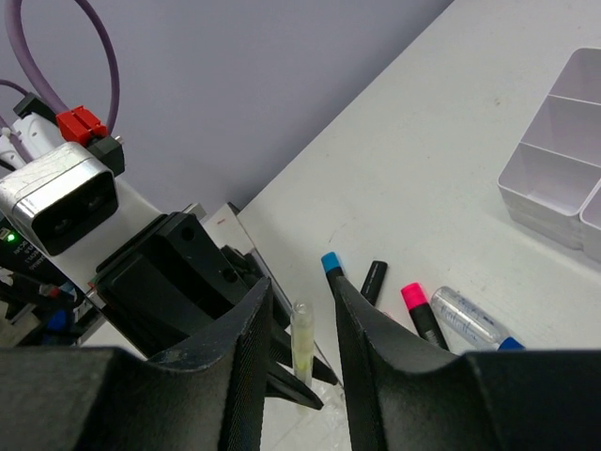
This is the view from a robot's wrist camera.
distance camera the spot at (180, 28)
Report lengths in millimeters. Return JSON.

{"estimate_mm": 641}

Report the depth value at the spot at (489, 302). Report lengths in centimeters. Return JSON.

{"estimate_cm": 42.6}

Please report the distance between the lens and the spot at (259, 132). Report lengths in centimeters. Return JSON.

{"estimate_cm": 80.3}

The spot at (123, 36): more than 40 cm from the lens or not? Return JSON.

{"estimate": true}

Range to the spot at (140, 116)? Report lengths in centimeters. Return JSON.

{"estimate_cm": 68.3}

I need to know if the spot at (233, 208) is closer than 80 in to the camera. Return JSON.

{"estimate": true}

